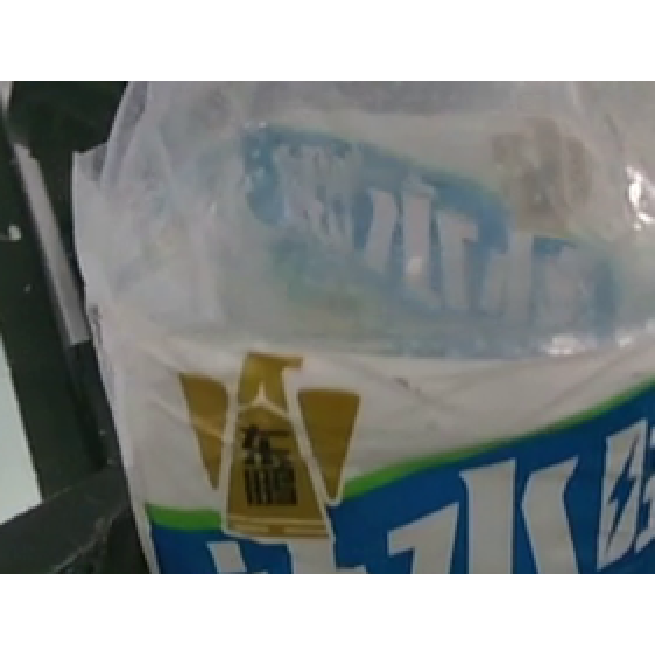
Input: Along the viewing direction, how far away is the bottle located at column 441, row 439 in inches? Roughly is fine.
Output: 3 inches.
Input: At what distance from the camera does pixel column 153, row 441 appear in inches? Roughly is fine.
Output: 3 inches.
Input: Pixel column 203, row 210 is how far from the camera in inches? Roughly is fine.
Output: 3 inches.
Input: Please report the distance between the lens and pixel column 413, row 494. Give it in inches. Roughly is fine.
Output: 3 inches.
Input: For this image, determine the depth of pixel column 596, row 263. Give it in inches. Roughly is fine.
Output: 3 inches.
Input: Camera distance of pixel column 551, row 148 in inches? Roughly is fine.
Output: 3 inches.
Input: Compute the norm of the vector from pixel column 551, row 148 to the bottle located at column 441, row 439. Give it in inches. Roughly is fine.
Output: 1 inch.
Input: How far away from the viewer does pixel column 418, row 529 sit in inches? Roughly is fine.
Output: 3 inches.
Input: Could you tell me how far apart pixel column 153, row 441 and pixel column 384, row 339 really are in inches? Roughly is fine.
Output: 1 inch.
